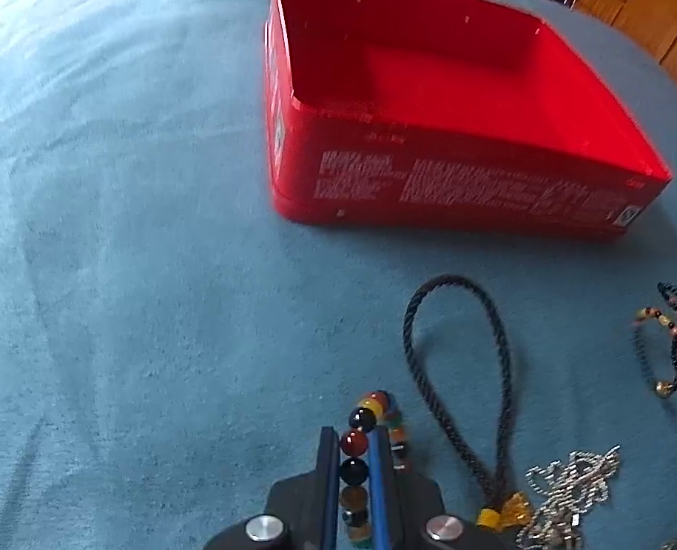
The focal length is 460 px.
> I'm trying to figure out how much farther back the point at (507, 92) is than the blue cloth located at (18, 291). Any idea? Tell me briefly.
Close to 19.3 cm.
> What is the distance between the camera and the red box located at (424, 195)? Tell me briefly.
22.5 cm.
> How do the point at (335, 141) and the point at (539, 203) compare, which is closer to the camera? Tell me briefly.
The closer one is the point at (335, 141).
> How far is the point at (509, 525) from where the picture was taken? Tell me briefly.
It's about 16.3 cm away.
